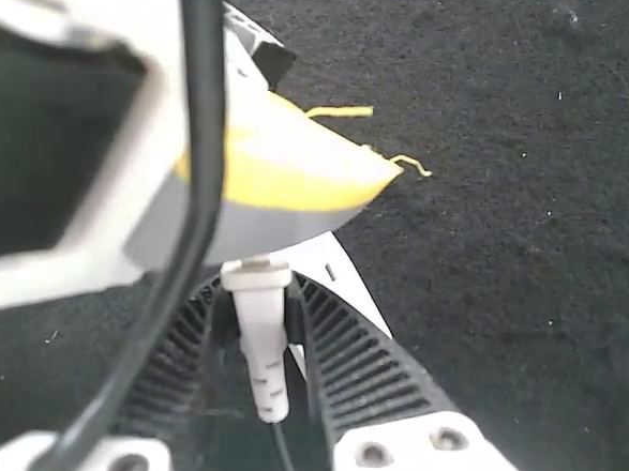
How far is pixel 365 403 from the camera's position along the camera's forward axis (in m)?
0.09

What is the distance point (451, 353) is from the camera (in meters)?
0.18

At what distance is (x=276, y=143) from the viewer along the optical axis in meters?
0.07

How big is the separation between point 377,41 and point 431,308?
0.411 feet

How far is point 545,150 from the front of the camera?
215 mm

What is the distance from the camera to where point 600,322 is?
191mm

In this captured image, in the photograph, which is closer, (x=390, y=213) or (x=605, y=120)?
(x=390, y=213)

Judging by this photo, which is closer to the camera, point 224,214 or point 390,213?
point 224,214

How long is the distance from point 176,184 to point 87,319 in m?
0.13

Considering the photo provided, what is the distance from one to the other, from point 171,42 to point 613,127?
229mm

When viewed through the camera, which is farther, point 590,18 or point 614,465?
point 590,18

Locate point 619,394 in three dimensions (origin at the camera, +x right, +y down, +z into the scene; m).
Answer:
(0.111, 0.058, 0.182)

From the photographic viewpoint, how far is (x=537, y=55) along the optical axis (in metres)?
0.23

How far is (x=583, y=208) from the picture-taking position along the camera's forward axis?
0.682ft

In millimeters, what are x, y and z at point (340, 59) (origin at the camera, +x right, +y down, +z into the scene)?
(12, -80, 219)

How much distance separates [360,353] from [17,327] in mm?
129

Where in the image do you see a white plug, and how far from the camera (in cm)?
(264,346), 12.0 cm

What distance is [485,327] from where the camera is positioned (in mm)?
185
